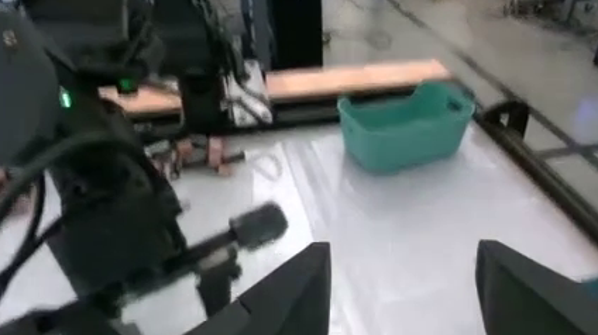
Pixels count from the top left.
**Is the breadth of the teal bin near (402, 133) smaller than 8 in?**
Yep

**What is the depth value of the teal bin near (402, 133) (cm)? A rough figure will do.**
52

